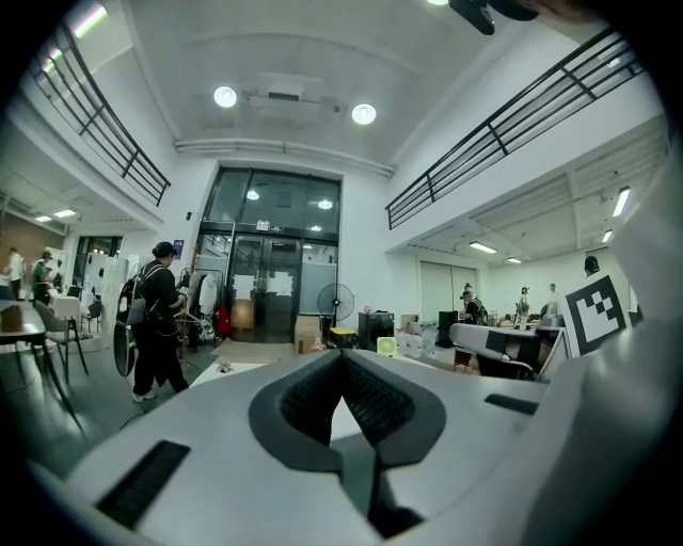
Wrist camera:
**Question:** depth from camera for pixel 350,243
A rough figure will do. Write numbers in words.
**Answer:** four hundred thirty-seven centimetres

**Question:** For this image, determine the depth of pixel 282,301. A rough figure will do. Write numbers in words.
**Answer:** three hundred ninety centimetres

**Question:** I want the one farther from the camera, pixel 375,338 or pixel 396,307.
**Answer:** pixel 396,307

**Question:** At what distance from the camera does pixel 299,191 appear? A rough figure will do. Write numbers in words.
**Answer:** four hundred fifty-two centimetres

